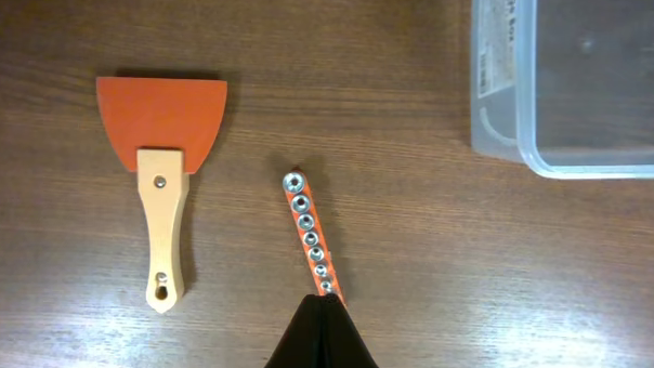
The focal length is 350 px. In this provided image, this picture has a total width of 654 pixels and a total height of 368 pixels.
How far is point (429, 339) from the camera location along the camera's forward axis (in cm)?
29.1

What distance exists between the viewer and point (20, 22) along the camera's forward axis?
10.72 inches

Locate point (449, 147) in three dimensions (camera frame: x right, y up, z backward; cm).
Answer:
(9.6, 2.8, -27.6)

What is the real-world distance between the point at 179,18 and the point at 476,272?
1.015 feet

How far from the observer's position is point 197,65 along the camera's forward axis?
0.27m

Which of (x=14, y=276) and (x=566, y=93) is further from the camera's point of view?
(x=14, y=276)

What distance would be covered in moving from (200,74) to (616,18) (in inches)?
12.56

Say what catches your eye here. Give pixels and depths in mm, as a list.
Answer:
- pale wooden handle (161, 165): 264 mm

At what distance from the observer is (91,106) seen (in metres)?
0.28

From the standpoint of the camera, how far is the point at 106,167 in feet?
0.92

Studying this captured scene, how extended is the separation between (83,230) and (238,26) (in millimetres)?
208

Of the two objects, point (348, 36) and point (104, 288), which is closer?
point (348, 36)

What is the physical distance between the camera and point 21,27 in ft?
0.89

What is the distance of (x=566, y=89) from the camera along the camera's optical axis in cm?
27.0

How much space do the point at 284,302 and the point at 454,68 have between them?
0.23m

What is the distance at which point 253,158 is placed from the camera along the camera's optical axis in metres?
0.28

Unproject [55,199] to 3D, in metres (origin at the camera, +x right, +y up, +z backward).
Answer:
(-0.223, -0.013, -0.285)
